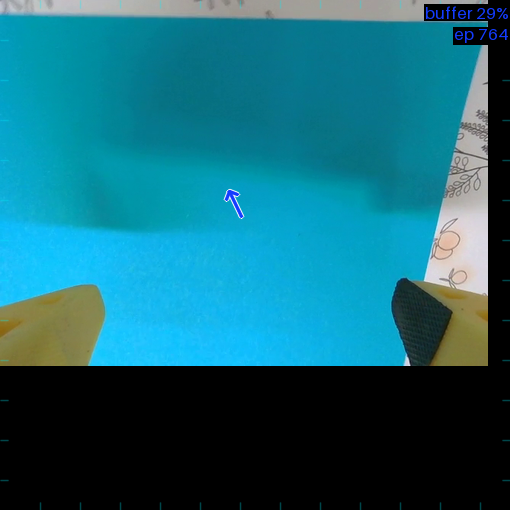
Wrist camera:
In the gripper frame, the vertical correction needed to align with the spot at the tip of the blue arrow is 0.021m up.
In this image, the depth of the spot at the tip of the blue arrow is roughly 0.112m.
